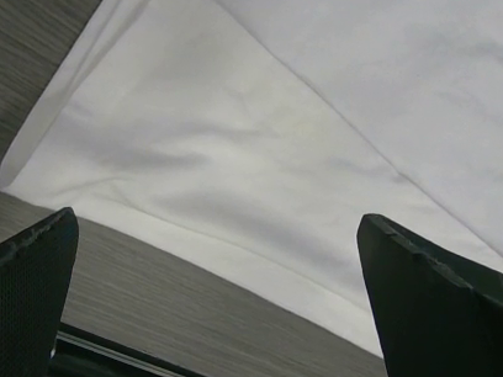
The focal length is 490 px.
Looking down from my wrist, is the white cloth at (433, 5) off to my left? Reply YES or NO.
NO
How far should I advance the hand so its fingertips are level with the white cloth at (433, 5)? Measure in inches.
Roughly 6.7 in ahead of the tips.
